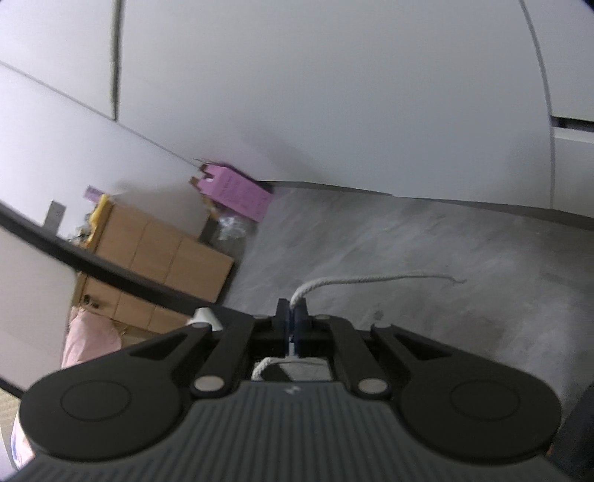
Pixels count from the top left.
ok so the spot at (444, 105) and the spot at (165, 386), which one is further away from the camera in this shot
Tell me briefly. The spot at (444, 105), by depth.
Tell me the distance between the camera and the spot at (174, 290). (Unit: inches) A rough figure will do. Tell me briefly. About 15 inches from the camera.
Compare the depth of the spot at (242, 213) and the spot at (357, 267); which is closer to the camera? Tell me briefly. Closer: the spot at (357, 267)
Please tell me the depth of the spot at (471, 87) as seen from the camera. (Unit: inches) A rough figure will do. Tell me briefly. It's about 9 inches away.
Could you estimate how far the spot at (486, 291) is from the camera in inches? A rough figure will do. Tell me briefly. 18 inches or so.
